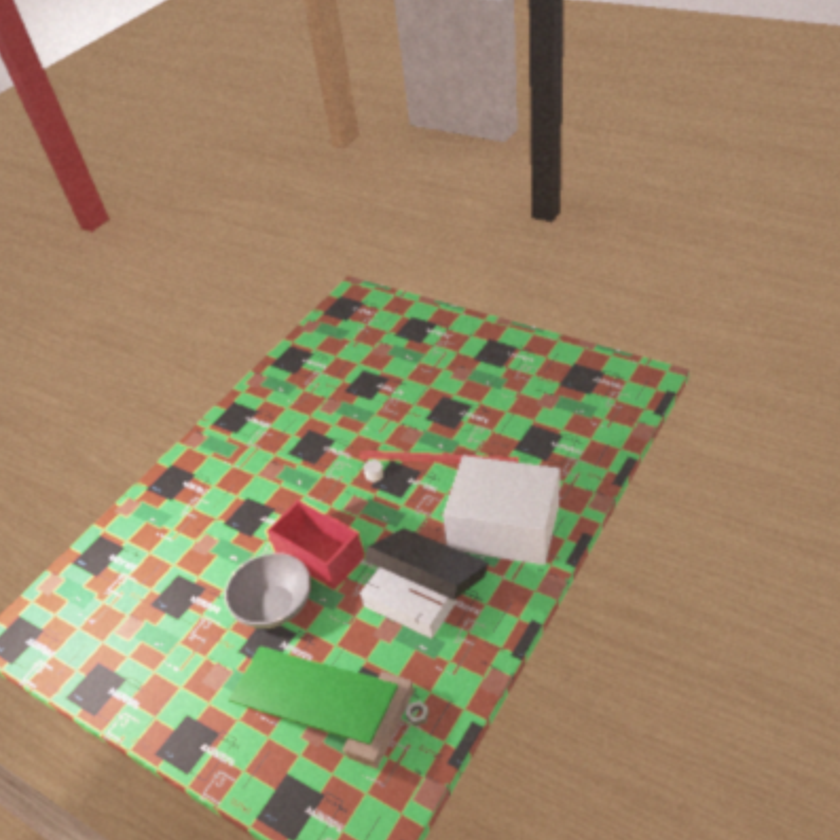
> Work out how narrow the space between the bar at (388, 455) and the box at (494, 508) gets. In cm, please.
6.0 cm
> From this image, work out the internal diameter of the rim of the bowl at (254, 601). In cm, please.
11.7 cm
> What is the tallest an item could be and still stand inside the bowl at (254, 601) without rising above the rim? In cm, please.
3.8 cm
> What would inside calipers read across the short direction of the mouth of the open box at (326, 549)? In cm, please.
6.3 cm
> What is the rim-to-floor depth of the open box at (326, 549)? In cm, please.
5.7 cm
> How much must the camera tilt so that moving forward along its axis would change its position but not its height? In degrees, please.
44 deg
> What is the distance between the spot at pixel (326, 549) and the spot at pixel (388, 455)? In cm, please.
20.2 cm
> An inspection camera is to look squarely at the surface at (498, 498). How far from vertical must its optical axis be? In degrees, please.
0 deg
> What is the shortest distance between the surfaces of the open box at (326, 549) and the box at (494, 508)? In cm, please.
12.5 cm
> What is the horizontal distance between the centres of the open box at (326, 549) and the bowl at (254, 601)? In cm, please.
10.2 cm
